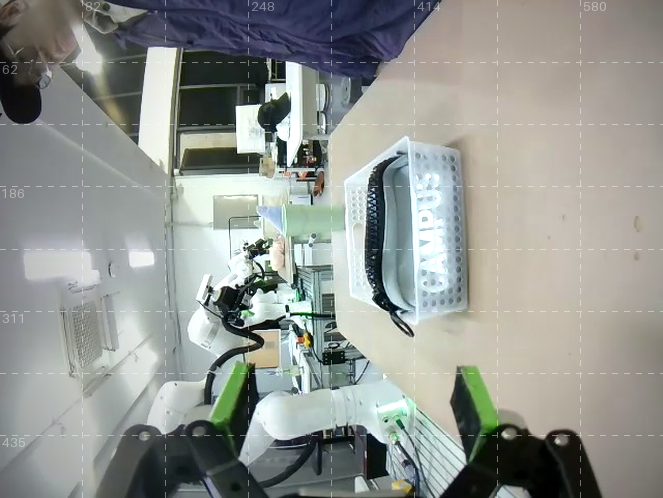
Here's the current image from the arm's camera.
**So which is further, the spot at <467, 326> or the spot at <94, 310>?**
the spot at <94, 310>

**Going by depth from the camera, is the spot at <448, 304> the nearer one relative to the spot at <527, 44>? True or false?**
false

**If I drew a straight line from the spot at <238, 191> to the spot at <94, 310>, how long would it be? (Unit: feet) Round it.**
about 10 feet

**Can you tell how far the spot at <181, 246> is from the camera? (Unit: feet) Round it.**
about 18 feet

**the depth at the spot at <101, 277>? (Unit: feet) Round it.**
about 11 feet

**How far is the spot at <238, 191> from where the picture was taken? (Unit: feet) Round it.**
about 18 feet

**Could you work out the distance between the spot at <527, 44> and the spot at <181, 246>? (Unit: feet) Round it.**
about 19 feet

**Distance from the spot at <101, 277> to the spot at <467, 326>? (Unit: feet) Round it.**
about 12 feet

